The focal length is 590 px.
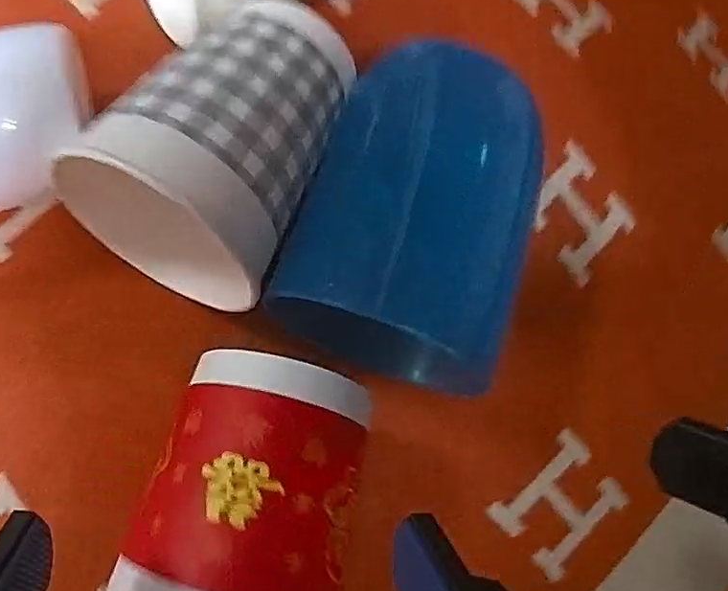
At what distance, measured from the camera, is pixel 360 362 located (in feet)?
0.676

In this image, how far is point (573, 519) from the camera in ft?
0.737

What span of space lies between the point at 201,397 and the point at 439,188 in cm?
9.2

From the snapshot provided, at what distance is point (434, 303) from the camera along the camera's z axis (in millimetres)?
167

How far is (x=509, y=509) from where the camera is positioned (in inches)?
8.65

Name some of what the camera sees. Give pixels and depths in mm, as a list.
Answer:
- red paper cup (244, 512): 138 mm

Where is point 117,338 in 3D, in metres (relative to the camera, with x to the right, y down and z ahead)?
(-0.090, 0.015, 0.203)

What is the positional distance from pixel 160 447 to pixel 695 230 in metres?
0.273

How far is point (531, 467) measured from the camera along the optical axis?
0.739 ft

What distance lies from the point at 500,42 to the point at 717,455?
0.220 metres

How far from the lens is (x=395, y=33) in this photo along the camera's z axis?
255 millimetres

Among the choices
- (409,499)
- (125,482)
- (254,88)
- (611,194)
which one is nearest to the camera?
(254,88)

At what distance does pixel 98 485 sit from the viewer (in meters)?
0.189

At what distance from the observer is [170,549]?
0.434ft

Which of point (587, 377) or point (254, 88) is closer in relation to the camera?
point (254, 88)

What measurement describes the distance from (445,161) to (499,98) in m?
0.036

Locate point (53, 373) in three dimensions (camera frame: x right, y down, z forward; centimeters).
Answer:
(-11.4, 2.7, 19.5)

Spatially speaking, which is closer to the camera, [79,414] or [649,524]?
[79,414]
